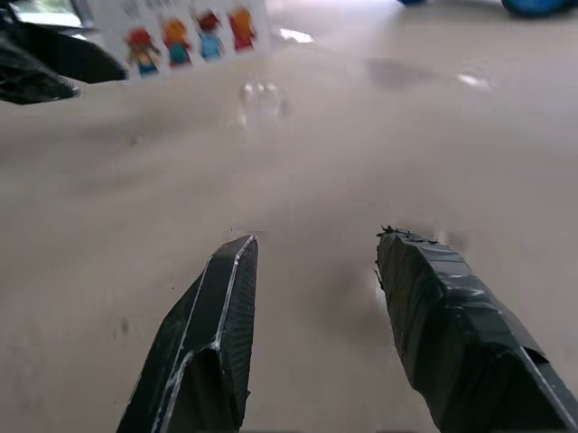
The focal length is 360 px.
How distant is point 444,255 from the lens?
0.077 m

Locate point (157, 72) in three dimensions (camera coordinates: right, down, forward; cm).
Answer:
(-12.6, -14.5, 35.4)

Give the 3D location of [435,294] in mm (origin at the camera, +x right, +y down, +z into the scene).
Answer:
(29, 15, 67)

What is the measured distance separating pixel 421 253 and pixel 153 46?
1.156 ft

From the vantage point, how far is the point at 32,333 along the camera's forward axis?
14.3 centimetres

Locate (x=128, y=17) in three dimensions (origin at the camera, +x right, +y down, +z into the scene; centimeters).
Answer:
(-14.1, -18.2, 32.1)

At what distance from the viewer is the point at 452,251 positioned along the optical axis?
3.12 inches

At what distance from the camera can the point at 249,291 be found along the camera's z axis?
0.281ft

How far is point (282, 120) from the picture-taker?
264 mm

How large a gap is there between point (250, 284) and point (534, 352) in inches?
2.29

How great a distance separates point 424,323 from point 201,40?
1.227 ft

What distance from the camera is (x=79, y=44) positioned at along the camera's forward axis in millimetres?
248

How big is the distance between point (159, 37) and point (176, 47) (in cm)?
1.9

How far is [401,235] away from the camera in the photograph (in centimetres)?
9.2

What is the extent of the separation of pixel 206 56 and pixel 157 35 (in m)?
0.052

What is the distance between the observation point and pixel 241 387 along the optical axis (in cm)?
7.2

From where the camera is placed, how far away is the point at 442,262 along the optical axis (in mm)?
75
